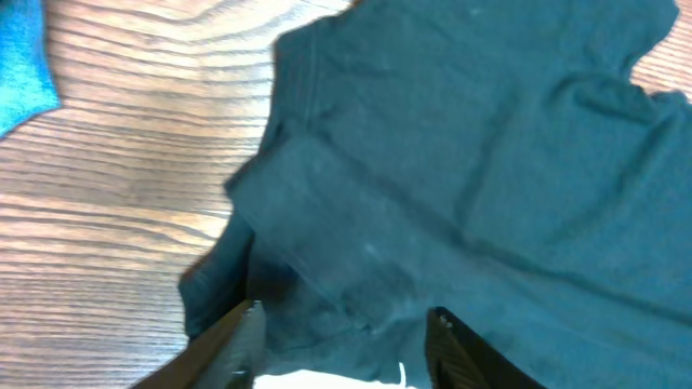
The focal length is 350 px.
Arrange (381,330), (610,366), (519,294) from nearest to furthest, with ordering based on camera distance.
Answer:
(381,330), (519,294), (610,366)

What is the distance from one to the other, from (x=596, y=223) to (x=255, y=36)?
0.856 feet

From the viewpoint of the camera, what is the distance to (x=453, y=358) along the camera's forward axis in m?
0.073

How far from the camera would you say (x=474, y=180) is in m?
0.226

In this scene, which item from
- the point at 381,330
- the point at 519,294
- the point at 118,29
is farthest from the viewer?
the point at 519,294

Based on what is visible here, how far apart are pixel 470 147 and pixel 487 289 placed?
0.095 m

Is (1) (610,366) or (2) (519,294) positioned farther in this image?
(1) (610,366)

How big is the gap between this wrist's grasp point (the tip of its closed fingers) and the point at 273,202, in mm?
114

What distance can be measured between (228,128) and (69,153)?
7.7 centimetres

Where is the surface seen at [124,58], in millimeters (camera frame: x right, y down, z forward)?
(-111, -68, 174)

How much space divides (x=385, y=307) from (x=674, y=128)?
10.09 inches

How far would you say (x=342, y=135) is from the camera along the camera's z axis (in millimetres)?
204

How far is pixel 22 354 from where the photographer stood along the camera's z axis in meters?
0.175

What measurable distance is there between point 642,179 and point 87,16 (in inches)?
14.40

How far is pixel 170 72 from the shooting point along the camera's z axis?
7.07 inches

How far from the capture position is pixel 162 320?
0.189 metres

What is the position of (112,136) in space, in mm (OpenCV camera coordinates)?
(-118, -30, 176)

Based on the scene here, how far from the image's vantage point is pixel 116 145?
177 millimetres

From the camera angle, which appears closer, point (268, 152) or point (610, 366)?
point (268, 152)

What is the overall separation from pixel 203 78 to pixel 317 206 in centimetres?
9.2

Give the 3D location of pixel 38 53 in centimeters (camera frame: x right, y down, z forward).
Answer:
(-13.7, -6.3, 15.4)

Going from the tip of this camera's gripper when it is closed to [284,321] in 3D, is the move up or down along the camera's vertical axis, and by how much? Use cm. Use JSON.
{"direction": "down", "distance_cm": 3.9}

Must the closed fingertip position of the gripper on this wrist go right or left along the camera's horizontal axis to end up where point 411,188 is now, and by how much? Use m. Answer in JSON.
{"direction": "right", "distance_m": 0.040}

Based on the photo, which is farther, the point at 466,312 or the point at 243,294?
the point at 466,312

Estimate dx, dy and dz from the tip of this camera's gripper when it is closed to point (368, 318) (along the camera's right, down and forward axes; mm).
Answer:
(14, 41, 118)

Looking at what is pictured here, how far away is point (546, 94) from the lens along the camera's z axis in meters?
0.233

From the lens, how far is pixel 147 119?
179mm
